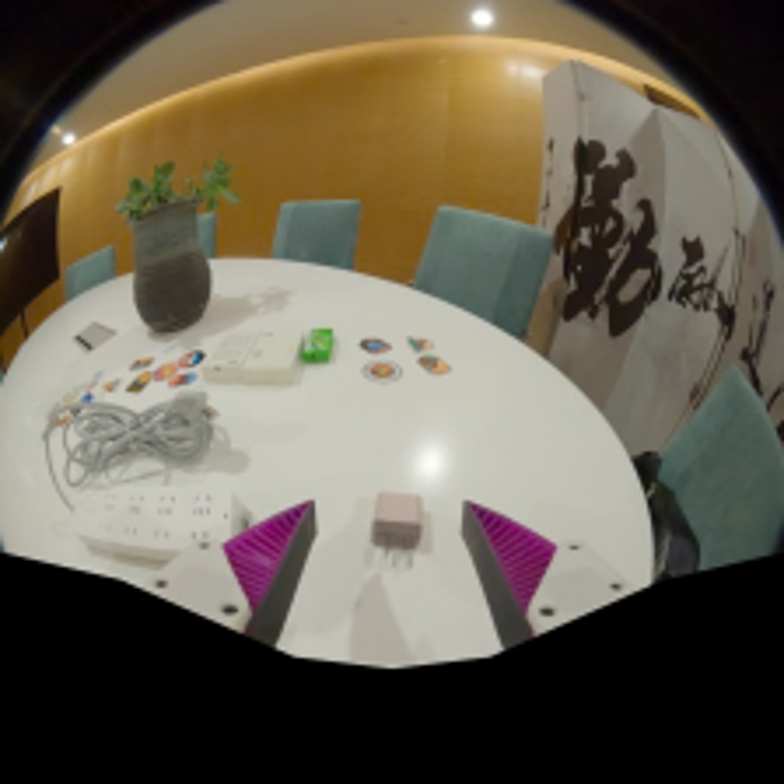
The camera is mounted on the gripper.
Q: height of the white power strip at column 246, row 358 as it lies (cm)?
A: 2.9
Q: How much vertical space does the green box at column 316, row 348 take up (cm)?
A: 2.4
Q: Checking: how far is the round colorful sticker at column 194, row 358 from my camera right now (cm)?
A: 46.0
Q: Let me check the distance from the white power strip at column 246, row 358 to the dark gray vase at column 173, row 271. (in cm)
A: 29.1
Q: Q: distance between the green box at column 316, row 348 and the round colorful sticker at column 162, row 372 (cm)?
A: 28.8
